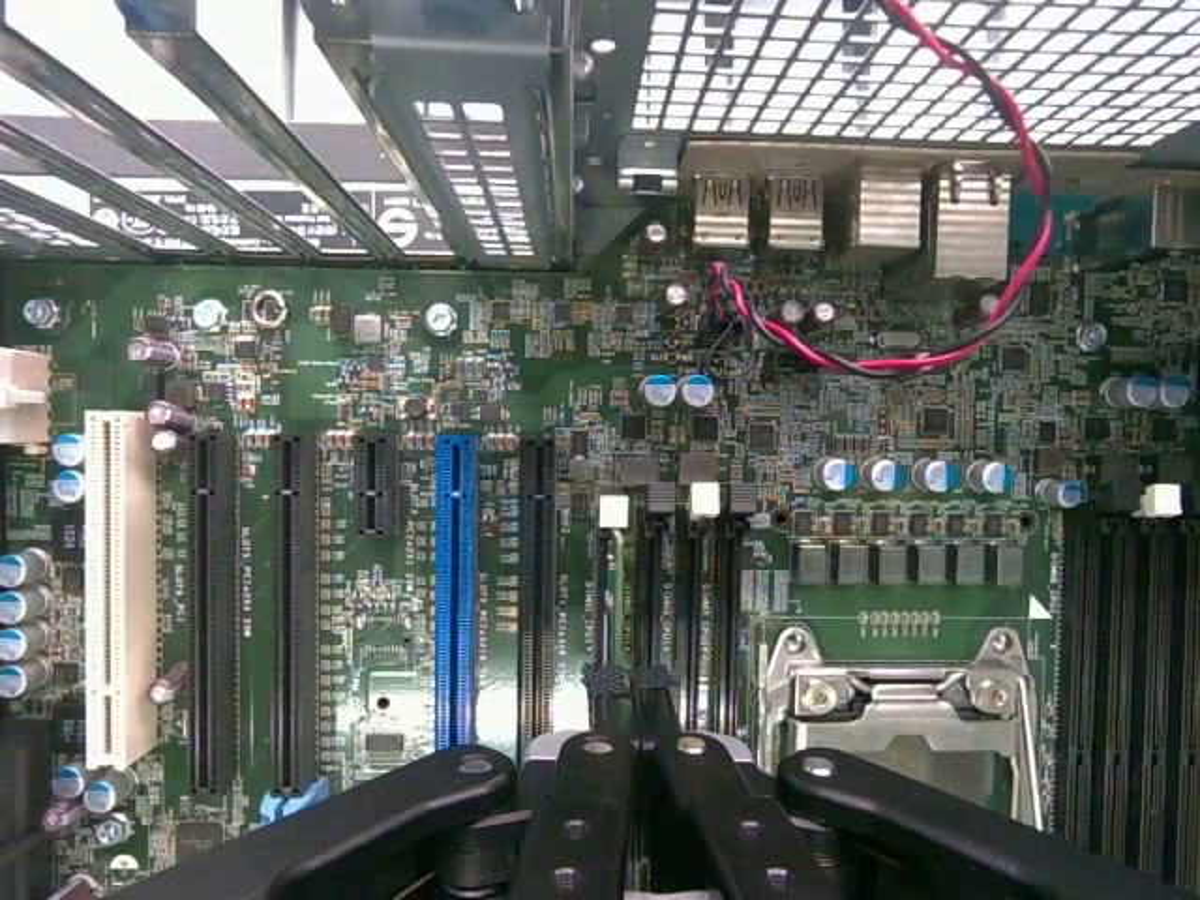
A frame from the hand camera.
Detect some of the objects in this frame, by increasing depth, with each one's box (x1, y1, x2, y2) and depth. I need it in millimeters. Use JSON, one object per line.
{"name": "white expansion slot", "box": [84, 411, 158, 769], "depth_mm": 173}
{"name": "silver capacitor", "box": [128, 336, 182, 369], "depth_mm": 175}
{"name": "silver capacitor", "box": [144, 399, 197, 433], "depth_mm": 175}
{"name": "silver capacitor", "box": [41, 799, 86, 834], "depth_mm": 177}
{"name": "silver capacitor", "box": [148, 662, 189, 705], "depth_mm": 178}
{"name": "black memory slot", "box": [188, 431, 240, 793], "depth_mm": 179}
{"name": "black expansion slot", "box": [352, 437, 399, 536], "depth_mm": 180}
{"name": "silver capacitor", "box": [82, 769, 137, 816], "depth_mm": 181}
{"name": "blue expansion slot", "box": [435, 435, 478, 750], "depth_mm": 183}
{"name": "black memory slot", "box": [270, 435, 319, 795], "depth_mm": 184}
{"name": "silver capacitor", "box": [966, 461, 1009, 495], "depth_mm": 187}
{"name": "silver capacitor", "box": [1101, 375, 1159, 409], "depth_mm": 188}
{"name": "green motherboard", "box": [4, 246, 1200, 889], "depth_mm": 190}
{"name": "black memory slot", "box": [518, 437, 557, 754], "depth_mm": 190}
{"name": "black memory slot", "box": [709, 518, 746, 733], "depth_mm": 191}
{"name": "black expansion slot", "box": [1054, 512, 1200, 891], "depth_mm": 196}

